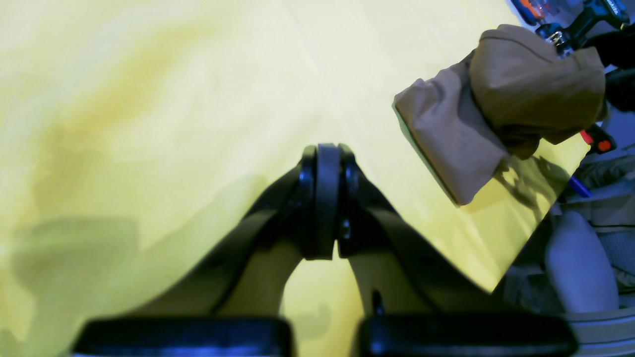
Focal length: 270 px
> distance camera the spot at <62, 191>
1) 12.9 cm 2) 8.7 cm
1
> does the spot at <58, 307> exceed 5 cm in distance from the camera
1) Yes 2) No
1
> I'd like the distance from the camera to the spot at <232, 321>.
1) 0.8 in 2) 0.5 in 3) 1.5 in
3
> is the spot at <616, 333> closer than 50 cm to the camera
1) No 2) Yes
2
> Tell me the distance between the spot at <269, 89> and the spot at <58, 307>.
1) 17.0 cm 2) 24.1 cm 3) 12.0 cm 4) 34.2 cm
1
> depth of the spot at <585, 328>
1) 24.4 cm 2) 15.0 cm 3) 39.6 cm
1
